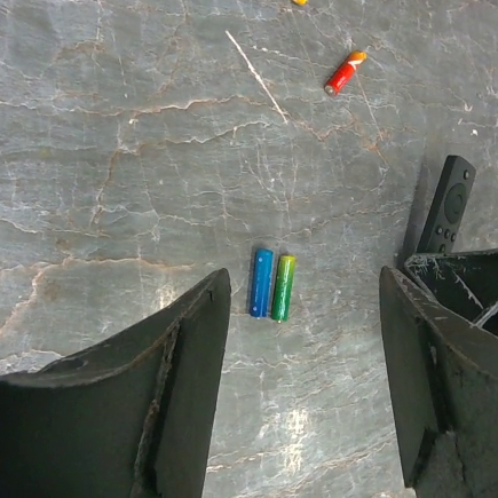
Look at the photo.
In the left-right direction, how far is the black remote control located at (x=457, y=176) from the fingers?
12.1 cm to the right
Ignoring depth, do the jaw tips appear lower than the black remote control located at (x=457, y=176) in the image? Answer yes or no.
Yes
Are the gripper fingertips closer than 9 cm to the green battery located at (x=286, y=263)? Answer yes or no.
No
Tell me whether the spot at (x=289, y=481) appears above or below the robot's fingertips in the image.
Below
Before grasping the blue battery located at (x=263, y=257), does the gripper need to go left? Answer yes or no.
Yes
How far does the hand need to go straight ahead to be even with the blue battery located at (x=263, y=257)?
8.7 cm
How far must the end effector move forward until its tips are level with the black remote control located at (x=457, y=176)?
17.8 cm
